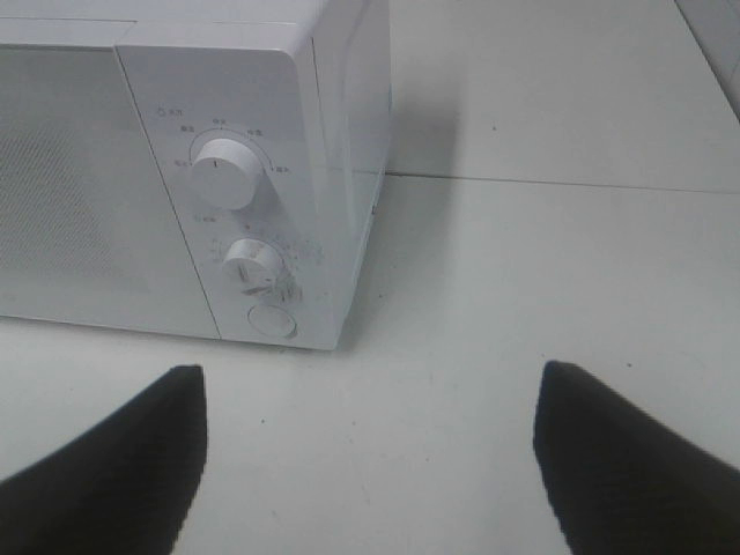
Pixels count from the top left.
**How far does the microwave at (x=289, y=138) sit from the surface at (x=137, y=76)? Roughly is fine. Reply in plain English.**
The actual distance between the surface at (x=137, y=76) and the microwave at (x=289, y=138) is close to 8 centimetres.

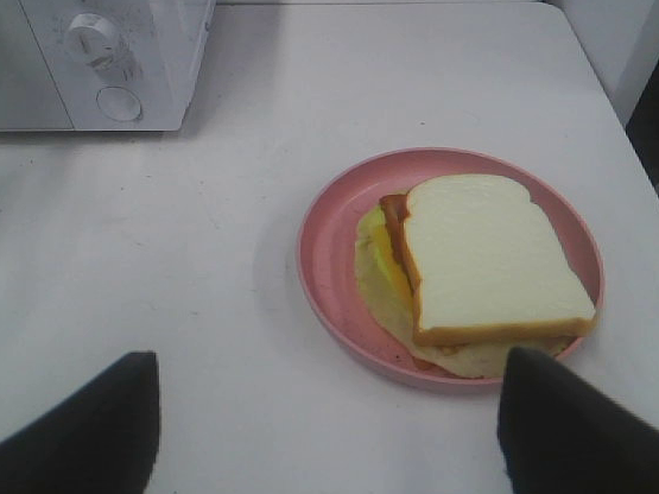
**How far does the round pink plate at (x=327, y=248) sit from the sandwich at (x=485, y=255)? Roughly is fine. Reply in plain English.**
The actual distance between the sandwich at (x=485, y=255) and the round pink plate at (x=327, y=248) is close to 12 centimetres.

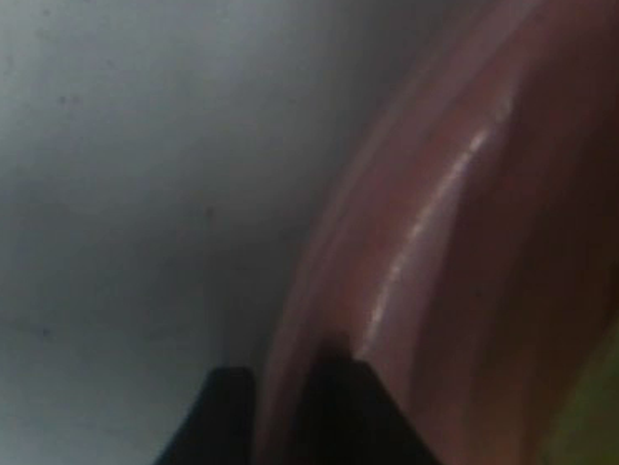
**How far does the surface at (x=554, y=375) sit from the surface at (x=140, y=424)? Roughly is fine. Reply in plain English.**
The actual distance between the surface at (x=140, y=424) and the surface at (x=554, y=375) is close to 6 centimetres.

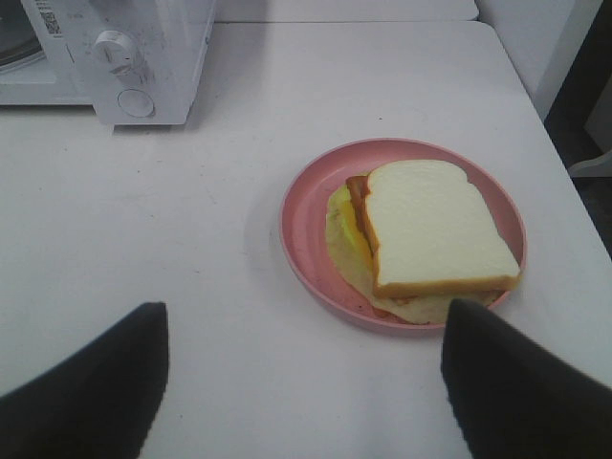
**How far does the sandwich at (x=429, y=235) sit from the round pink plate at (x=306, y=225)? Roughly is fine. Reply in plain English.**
The actual distance between the round pink plate at (x=306, y=225) and the sandwich at (x=429, y=235) is close to 12 centimetres.

